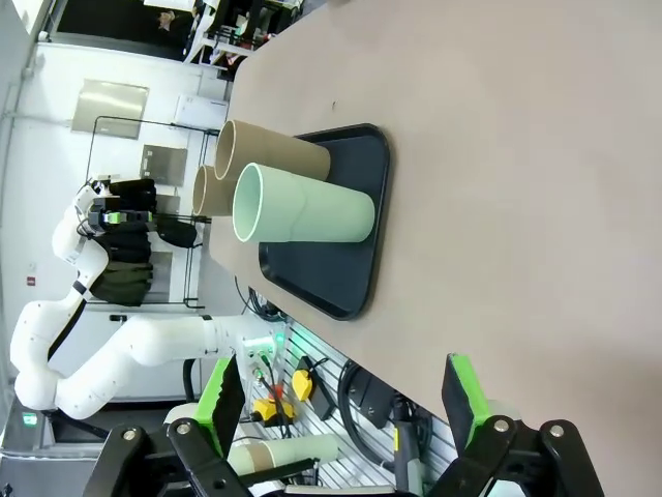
Q1. Is the spot at 533,64 or the spot at 301,460 the nearer one?
A1. spot at 533,64

Q2. Is the spot at 269,314 or the spot at 274,128 the nearer one?
A2. spot at 274,128

Q3. Is the spot at 182,220 or the spot at 474,472 the nearer one?
A3. spot at 474,472

Q4. Work out how far the spot at 267,415 is from the camera's viewpoint. Measure in centimetres. Number only.
A4. 88.4

Q5. How far is the spot at 269,314 to the spot at 274,128 in centimetres? Number only.
A5. 47.8

